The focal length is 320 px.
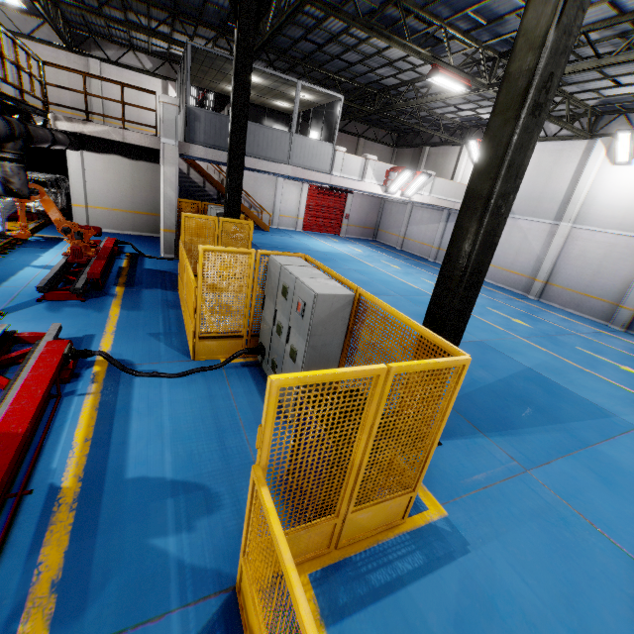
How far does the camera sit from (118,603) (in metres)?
2.64

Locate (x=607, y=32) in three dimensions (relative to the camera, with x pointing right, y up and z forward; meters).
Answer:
(8.56, 8.38, 9.33)

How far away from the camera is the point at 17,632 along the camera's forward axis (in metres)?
2.39

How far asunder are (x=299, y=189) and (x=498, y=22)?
17.5 m

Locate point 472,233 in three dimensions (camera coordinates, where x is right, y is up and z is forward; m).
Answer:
(1.92, 1.03, 3.92)

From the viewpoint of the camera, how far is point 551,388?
775 cm

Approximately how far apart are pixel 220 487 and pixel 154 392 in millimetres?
2147

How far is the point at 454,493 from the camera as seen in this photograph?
4.30m

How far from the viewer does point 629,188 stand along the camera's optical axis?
46.3 ft

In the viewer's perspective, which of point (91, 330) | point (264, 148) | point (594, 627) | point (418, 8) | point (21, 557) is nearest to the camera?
point (21, 557)

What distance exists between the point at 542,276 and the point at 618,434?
1314 centimetres

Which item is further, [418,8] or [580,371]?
[418,8]

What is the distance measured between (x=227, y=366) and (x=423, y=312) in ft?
26.2

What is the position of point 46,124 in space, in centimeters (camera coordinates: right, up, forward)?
(-808, 575, 945)

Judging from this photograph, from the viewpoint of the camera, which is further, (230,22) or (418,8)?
(230,22)

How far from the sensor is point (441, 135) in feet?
67.4

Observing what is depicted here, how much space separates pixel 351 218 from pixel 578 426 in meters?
25.1

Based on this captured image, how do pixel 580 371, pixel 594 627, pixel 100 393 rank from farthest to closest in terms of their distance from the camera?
pixel 580 371, pixel 100 393, pixel 594 627

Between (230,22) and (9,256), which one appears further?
(230,22)

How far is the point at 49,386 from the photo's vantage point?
4023 mm

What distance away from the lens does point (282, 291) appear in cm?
514

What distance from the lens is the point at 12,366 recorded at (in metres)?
5.10

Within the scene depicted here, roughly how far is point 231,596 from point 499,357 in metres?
8.72
